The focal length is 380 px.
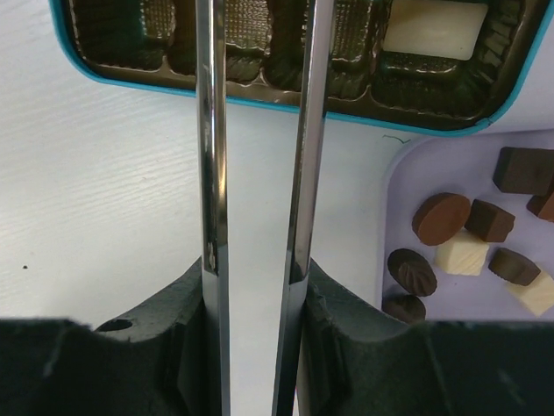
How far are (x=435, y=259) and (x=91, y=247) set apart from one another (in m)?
0.232

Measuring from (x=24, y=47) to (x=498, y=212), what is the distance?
289 mm

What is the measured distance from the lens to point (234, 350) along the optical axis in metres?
0.286

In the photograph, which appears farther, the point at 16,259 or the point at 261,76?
the point at 16,259

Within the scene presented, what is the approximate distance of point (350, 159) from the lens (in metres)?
0.237

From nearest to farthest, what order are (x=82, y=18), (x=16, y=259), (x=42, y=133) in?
(x=82, y=18), (x=42, y=133), (x=16, y=259)

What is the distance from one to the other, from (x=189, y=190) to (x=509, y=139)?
0.198m

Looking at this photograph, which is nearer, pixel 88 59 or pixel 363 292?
pixel 88 59

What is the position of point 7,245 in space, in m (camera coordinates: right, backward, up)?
(-0.185, -0.250, -0.026)

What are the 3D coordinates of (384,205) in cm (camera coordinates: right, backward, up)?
(6.8, -24.3, 0.1)

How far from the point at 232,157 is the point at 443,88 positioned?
0.397 ft

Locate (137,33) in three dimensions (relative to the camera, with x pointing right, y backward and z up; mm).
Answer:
(-65, -173, 81)

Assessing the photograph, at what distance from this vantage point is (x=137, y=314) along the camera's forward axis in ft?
0.261

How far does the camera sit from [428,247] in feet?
0.840

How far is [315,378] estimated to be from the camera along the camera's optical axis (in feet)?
0.240

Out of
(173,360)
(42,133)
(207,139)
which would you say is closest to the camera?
(173,360)

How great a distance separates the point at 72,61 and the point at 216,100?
11.6 centimetres

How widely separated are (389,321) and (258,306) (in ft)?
0.671

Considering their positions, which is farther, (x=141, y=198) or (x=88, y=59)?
(x=141, y=198)

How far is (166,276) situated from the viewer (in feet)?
0.858

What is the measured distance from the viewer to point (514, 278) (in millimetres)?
243

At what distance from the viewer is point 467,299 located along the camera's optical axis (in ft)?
0.894

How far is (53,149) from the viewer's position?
22.8cm
